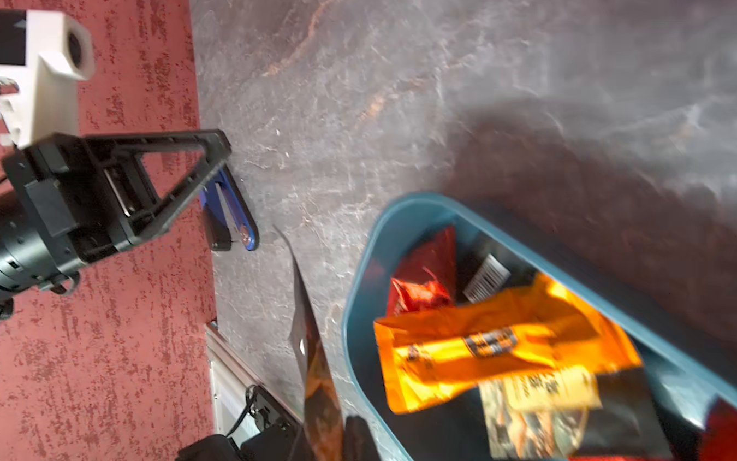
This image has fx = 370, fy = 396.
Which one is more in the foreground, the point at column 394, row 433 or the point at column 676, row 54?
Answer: The point at column 676, row 54.
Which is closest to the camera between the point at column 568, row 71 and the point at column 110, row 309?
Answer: The point at column 568, row 71.
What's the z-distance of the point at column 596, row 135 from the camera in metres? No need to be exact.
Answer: About 0.21m.
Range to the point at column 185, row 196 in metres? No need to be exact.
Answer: About 0.23m.
